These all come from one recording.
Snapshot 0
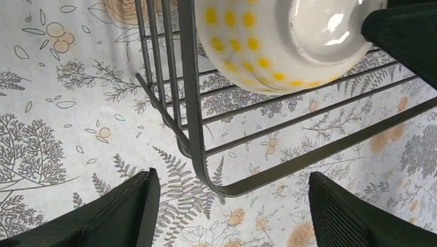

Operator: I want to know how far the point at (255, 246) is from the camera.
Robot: ~376 millimetres
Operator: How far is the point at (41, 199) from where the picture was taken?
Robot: ~237 millimetres
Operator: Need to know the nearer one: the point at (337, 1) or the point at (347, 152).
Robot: the point at (337, 1)
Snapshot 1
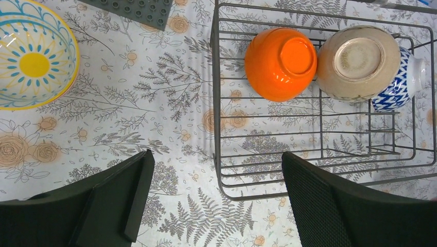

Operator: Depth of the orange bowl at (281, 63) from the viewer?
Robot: ~304 millimetres
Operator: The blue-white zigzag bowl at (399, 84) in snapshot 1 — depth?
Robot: ~329 millimetres
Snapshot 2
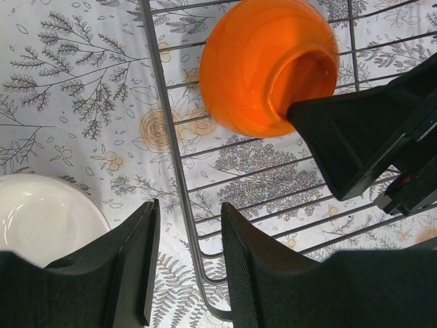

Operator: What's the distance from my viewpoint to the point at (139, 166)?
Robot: ~272 millimetres
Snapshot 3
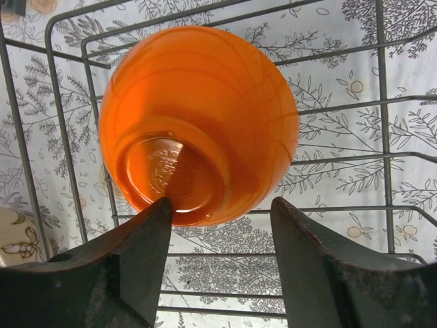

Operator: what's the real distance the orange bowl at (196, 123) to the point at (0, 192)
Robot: ~269 millimetres
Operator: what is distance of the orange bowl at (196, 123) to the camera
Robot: ~128 millimetres
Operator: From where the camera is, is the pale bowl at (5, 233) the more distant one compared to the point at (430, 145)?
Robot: yes
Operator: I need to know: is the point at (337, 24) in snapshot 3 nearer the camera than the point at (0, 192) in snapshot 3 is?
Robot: yes
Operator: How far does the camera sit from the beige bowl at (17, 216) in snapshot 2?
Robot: ~241 millimetres
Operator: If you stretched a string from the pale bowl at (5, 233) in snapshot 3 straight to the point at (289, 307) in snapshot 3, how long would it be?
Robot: ~224 millimetres
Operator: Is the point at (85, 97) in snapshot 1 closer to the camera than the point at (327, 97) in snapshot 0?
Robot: yes
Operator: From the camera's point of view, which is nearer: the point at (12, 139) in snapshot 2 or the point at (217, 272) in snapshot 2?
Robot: the point at (12, 139) in snapshot 2
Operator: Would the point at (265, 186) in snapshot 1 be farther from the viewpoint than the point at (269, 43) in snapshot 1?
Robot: yes
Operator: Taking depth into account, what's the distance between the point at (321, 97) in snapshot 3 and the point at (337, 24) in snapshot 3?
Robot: ~45 millimetres
